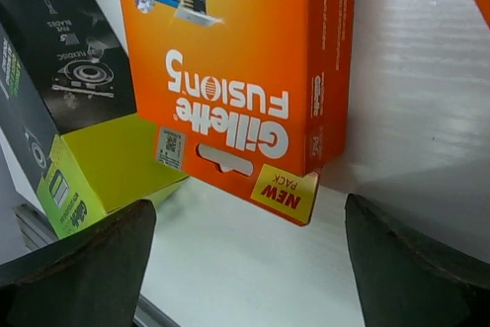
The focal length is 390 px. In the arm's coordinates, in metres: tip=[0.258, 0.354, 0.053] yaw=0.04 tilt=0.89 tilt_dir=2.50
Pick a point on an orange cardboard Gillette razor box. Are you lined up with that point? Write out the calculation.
Orange cardboard Gillette razor box: pixel (237, 3)
Where the gripper would land if lowered vertically: (261, 200)
Gap right in the image ≈ -0.003 m
Gap up in the image ≈ 0.072 m
Image right, in the arm's axes = (cos(yaw), sin(yaw)) = (cos(0.04), sin(0.04)) = (0.999, 0.040)
Image up, in the arm's axes = (-sin(yaw), cos(yaw)) = (-0.040, 0.999)
Move = gap right · image right + gap up · image up = -0.003 · (0.999, 0.040) + 0.072 · (-0.040, 0.999) = (-0.006, 0.072) m
New position = tip + move = (0.258, 0.354) + (-0.006, 0.072) = (0.252, 0.426) m
Distance to move = √((-0.006)² + 0.072²) = 0.072 m
Lined up (within 0.02 m)? 0.072 ≥ 0.02, so no
